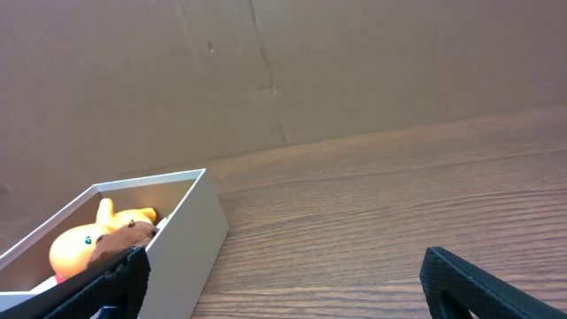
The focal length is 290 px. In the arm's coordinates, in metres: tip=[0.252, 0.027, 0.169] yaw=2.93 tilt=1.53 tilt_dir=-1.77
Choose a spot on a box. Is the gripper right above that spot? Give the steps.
Box: pixel (183, 248)
Spot straight below the gripper: below the picture
Offset right in the picture: about -0.135 m
Offset up in the picture: about 0.159 m
Picture right, in the arm's axes = (cos(yaw), sin(yaw)) = (cos(2.93), sin(2.93)) = (-0.978, 0.210)
Picture up, in the arm's axes = (-sin(yaw), cos(yaw)) = (-0.210, -0.978)
Move = offset right * picture right + offset up * picture up = -0.135 * (-0.978, 0.210) + 0.159 * (-0.210, -0.978) = (0.099, -0.184) m
Goal = tip + move = (0.252, 0.027) + (0.099, -0.184) = (0.351, -0.157) m
Length of the move = sqrt(0.099^2 + (-0.184)^2) = 0.209 m
Lined up (within 0.02 m)? 0.209 >= 0.02, so no
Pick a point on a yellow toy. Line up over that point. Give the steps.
Yellow toy: pixel (73, 245)
Spot straight below the gripper: below the picture
Offset right in the picture: about -0.247 m
Offset up in the picture: about 0.157 m
Picture right, in the arm's axes = (cos(yaw), sin(yaw)) = (cos(2.93), sin(2.93)) = (-0.978, 0.210)
Picture up, in the arm's axes = (-sin(yaw), cos(yaw)) = (-0.210, -0.978)
Move = offset right * picture right + offset up * picture up = -0.247 * (-0.978, 0.210) + 0.157 * (-0.210, -0.978) = (0.209, -0.205) m
Goal = tip + move = (0.252, 0.027) + (0.209, -0.205) = (0.461, -0.178) m
Length of the move = sqrt(0.209^2 + (-0.205)^2) = 0.293 m
Lined up to begin with (within 0.02 m)? 0.293 >= 0.02, so no
